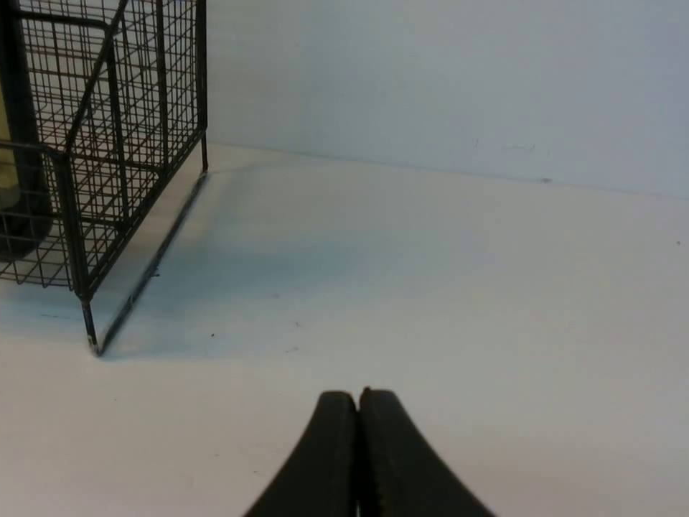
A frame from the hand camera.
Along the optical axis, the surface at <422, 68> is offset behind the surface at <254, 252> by 8cm.
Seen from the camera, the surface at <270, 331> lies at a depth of 39cm.
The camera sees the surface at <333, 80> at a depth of 55cm.
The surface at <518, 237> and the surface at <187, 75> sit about 28cm from each other.
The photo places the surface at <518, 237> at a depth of 50cm.
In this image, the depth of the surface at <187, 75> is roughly 49cm.
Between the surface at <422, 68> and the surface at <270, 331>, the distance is 27cm.
